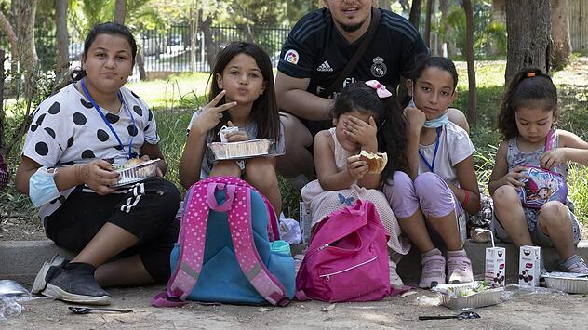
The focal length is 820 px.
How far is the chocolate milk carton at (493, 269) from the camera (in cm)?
397.7
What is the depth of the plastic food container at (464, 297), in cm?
363.1
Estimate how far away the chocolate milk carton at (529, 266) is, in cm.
403.9
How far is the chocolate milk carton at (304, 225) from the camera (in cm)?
428.1
